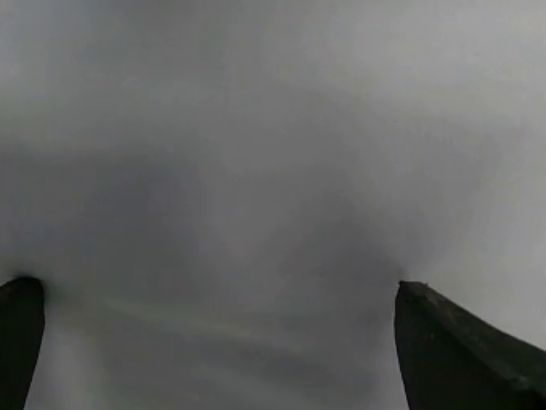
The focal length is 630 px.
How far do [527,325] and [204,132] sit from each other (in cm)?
9.9

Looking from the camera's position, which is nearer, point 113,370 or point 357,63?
point 357,63

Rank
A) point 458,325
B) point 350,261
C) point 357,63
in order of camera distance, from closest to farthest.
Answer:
point 458,325
point 357,63
point 350,261

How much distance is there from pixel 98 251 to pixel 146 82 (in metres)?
0.042

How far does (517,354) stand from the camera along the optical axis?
3.86 inches

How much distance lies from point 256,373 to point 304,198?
51 mm

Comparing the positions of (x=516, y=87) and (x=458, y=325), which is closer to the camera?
(x=458, y=325)

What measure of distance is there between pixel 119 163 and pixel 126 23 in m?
0.030

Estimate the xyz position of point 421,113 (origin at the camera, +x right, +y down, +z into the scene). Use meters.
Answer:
(0.032, -0.020, 0.139)

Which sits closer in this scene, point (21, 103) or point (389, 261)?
point (21, 103)

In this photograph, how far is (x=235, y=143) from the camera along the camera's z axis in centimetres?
13.8

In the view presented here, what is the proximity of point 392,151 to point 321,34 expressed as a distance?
0.101 ft

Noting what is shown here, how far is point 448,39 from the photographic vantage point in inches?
5.23

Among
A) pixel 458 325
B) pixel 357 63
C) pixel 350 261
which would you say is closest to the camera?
pixel 458 325

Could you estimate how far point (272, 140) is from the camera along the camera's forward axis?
13.8 cm

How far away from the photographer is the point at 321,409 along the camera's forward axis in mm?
172

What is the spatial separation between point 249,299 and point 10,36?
0.080 m

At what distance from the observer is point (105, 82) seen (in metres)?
0.129

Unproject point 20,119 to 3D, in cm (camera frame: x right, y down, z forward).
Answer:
(-5.3, -1.8, 13.0)

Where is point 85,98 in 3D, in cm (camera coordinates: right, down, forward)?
(-3.9, -2.2, 13.0)

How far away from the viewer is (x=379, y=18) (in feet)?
0.425

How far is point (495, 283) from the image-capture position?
16.0cm

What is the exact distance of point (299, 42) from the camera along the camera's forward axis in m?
0.130
